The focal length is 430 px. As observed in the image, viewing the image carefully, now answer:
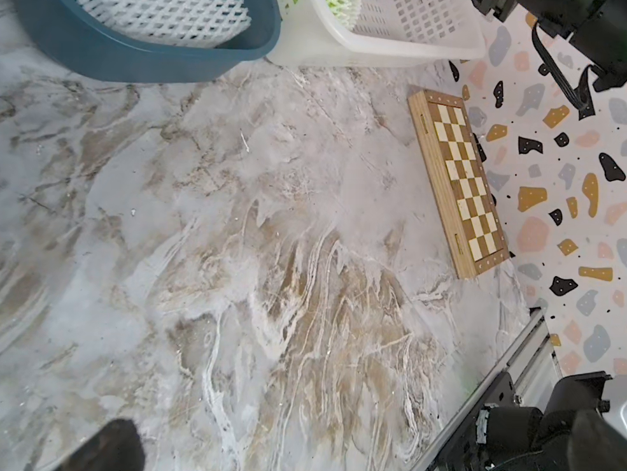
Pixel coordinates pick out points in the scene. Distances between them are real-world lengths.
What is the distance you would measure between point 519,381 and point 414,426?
26.2 cm

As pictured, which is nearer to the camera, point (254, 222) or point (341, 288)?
point (254, 222)

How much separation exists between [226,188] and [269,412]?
0.155 meters

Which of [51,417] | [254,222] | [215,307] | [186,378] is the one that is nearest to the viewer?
[51,417]

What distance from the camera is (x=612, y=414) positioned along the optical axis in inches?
15.11

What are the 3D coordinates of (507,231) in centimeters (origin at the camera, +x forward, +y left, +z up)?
(74.0, -35.0, 0.8)

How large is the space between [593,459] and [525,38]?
73.7 centimetres

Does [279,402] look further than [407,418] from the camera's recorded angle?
No

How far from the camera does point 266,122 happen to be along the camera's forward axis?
37.9cm

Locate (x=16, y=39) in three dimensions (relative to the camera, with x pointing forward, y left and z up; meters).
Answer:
(0.259, 0.170, 0.107)

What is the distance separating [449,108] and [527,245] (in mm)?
294

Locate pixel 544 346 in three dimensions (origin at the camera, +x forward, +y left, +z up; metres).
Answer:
(0.693, -0.387, -0.171)

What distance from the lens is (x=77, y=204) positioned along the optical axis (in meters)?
0.264

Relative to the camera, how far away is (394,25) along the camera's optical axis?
0.558m

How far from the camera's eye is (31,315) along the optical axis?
0.787ft

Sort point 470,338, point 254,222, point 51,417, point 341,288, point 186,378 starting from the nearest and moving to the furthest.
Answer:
point 51,417 < point 186,378 < point 254,222 < point 341,288 < point 470,338

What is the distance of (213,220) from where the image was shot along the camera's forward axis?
0.323 metres

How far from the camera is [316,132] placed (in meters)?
0.420

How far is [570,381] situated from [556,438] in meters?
0.056

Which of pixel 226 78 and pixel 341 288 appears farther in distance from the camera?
pixel 341 288

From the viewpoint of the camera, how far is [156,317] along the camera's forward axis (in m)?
0.282

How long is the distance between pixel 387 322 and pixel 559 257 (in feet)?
1.406

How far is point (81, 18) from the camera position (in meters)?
0.216
